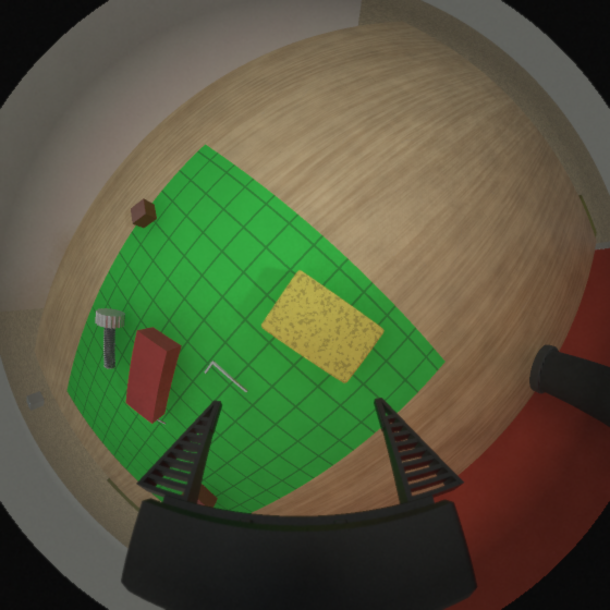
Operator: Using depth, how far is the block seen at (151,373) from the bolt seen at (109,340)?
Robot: Roughly 0.096 metres
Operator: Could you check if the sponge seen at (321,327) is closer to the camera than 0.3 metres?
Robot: Yep
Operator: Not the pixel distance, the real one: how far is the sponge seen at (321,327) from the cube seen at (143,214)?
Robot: Roughly 0.269 metres
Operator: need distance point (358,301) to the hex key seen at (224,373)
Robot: Roughly 0.180 metres
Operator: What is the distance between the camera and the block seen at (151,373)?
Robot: Roughly 0.227 metres
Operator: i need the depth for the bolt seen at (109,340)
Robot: Roughly 0.234 metres
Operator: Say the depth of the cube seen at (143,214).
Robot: Roughly 0.226 metres
